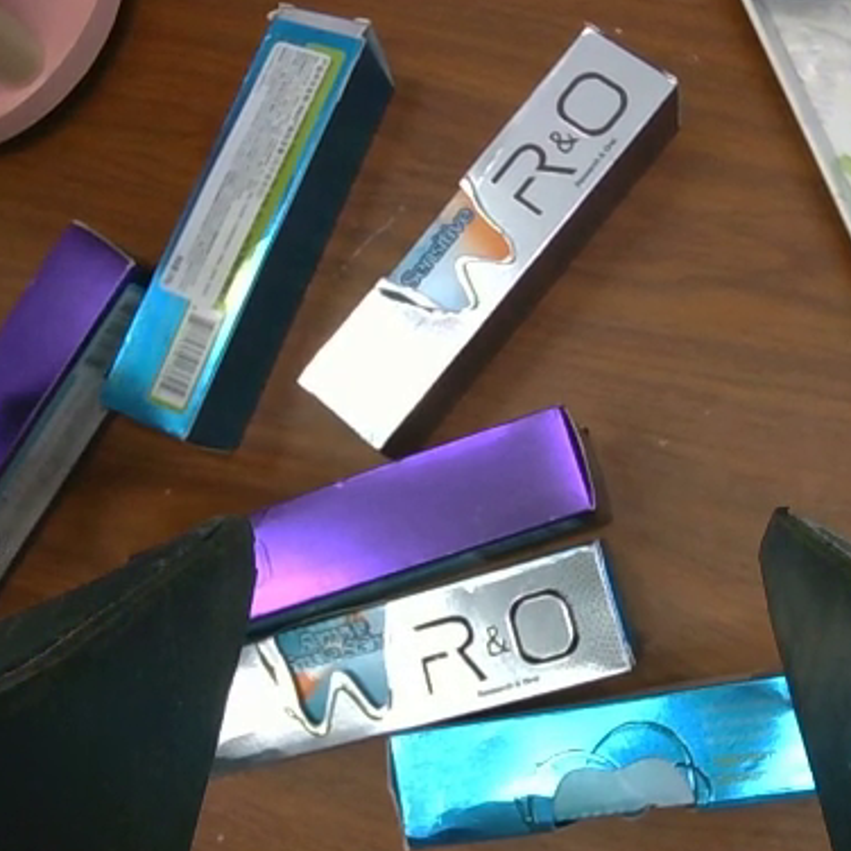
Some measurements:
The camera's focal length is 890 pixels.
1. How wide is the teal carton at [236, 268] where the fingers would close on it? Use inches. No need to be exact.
Just about 2in.
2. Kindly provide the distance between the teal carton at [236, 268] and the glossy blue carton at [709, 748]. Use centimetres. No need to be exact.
roughly 26cm
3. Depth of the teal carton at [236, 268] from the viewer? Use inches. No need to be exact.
Approximately 15in.
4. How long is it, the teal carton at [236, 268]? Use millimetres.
I'd guess 190mm.
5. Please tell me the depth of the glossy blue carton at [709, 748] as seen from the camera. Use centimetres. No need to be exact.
It's about 30cm away.
